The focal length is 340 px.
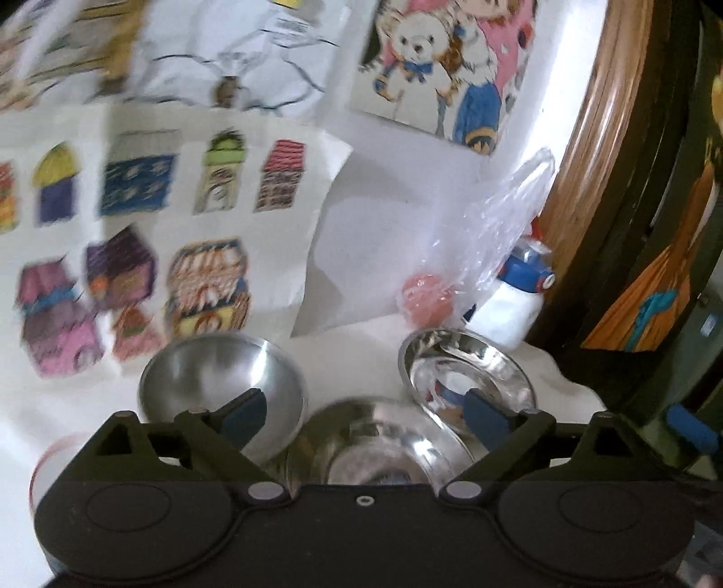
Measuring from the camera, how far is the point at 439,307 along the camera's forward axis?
0.39m

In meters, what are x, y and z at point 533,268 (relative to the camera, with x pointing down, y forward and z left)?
(-0.055, 0.387, -0.214)

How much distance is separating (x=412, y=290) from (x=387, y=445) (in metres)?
0.20

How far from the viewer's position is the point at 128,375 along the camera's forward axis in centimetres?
25.1

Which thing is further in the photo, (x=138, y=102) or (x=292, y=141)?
(x=292, y=141)

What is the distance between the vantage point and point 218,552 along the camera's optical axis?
4.0 centimetres

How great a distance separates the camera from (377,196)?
33.5cm

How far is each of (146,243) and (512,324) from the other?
417 millimetres

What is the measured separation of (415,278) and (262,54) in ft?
1.04

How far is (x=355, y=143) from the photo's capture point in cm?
27.8

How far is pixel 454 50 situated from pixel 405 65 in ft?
0.24

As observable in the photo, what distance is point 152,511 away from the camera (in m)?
0.04

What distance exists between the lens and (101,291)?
0.20 meters

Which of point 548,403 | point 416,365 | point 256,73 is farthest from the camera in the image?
point 548,403

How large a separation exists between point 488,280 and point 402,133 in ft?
0.60

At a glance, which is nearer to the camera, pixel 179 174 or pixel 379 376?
pixel 179 174

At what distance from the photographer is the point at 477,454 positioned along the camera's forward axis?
0.29m

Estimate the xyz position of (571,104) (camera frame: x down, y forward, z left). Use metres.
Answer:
(-0.314, 0.368, -0.313)

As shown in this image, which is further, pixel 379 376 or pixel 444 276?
pixel 444 276

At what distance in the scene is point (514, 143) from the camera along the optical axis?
1.392 feet

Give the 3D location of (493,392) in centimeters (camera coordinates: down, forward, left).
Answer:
(9.2, 35.9, -14.7)

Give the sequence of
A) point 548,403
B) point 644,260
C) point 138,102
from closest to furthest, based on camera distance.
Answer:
point 138,102 → point 548,403 → point 644,260

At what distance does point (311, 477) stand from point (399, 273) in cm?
27.9
